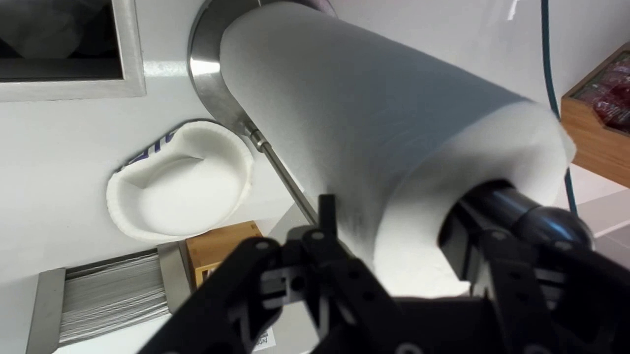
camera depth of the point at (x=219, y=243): 17.1in
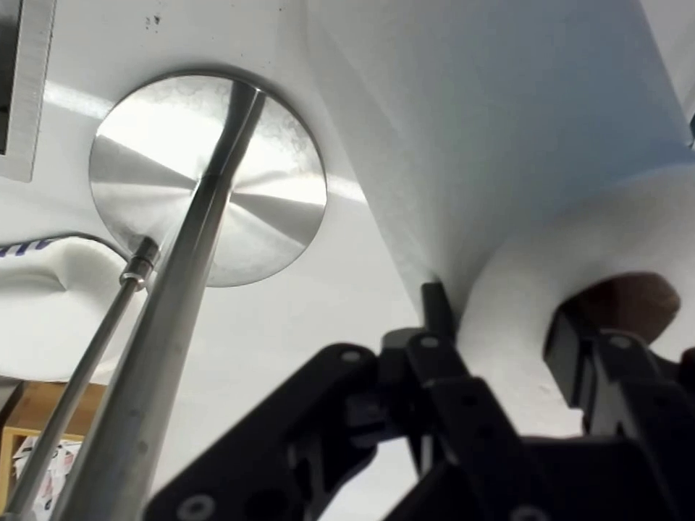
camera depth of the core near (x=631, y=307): 5.5in
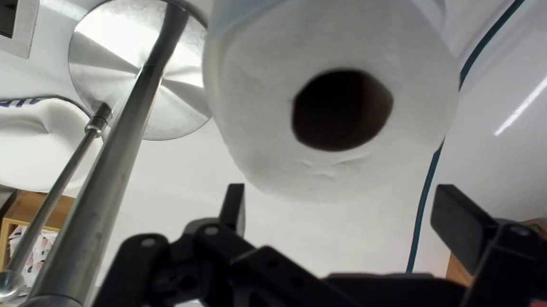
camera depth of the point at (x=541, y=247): 4.3in
